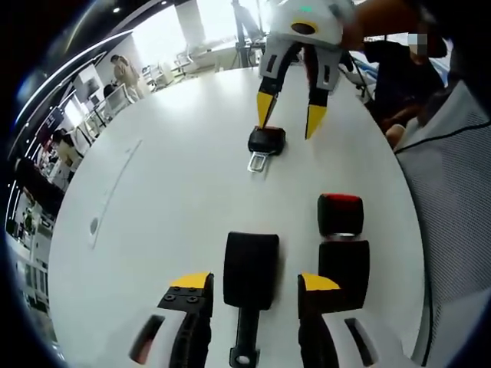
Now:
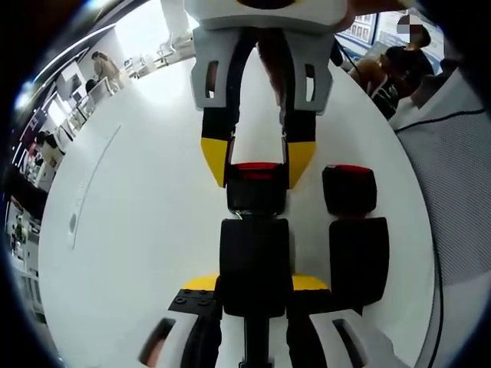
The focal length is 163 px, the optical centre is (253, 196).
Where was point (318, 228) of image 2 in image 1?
[311, 245]
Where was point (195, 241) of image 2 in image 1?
[207, 247]
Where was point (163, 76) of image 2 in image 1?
[185, 90]
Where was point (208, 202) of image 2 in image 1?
[220, 217]
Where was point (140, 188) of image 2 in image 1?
[161, 197]
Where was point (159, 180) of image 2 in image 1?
[179, 193]
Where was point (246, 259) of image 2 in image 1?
[246, 265]
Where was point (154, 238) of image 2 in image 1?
[172, 242]
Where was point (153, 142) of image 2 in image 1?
[174, 157]
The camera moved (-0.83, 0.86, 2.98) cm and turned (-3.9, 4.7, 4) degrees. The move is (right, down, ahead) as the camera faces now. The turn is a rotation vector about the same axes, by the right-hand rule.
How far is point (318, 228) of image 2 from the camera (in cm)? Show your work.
Same point in image 1: (311, 245)
Lens distortion: too large to triangulate
Depth ≈ 13.7 cm
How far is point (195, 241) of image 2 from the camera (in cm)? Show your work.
Same point in image 1: (207, 247)
Lens distortion: small
Without the rotation = (207, 247) rotated by (3.9, -4.7, -4) degrees = (197, 240)
Parallax in x = 197 - 195 = 2 px, too small to triangulate
Depth ≈ 13.9 cm
